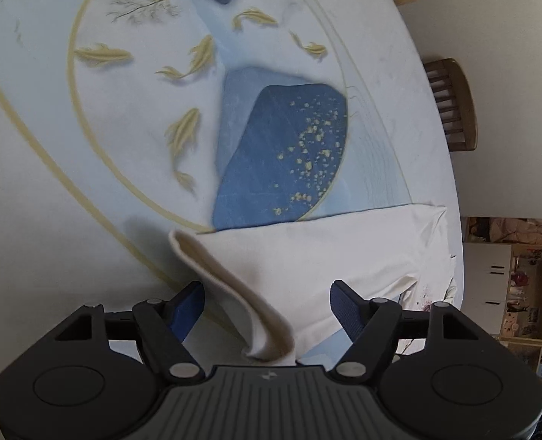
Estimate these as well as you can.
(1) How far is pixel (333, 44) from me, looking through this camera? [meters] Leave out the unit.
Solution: 0.250
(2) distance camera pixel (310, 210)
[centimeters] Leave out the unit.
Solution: 22.7
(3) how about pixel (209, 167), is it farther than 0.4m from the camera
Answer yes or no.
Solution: No
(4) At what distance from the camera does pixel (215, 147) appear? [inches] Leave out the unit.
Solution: 6.6
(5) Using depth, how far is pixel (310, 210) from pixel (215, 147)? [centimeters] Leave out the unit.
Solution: 9.6
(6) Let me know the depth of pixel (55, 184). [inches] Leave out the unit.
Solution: 4.2
